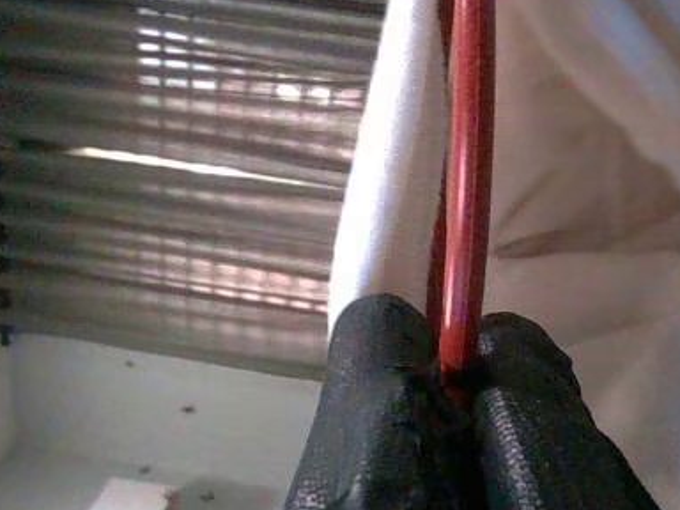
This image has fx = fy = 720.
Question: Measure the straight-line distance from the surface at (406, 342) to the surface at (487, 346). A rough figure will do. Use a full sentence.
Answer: The straight-line distance between the surface at (406, 342) and the surface at (487, 346) is 1 cm.

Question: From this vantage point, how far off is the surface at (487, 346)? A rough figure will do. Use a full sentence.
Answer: From the viewpoint of this photo, the surface at (487, 346) is 8 cm away.

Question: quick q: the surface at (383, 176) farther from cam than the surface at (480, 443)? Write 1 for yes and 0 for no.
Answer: 1

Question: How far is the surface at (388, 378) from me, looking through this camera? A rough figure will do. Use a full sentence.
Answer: Looking through the camera, the surface at (388, 378) is about 7 cm away.

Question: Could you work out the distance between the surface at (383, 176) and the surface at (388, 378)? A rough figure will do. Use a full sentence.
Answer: Measured in 3D, the distance from the surface at (383, 176) to the surface at (388, 378) is 4 cm.

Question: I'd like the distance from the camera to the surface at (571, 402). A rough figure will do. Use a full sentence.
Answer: The surface at (571, 402) sits 7 cm from the camera.

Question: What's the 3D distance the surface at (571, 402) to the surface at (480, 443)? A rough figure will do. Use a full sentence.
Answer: The surface at (571, 402) and the surface at (480, 443) sit about 1 cm from each other.

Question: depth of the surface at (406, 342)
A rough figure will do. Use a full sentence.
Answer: From the viewpoint of this photo, the surface at (406, 342) is 8 cm away.

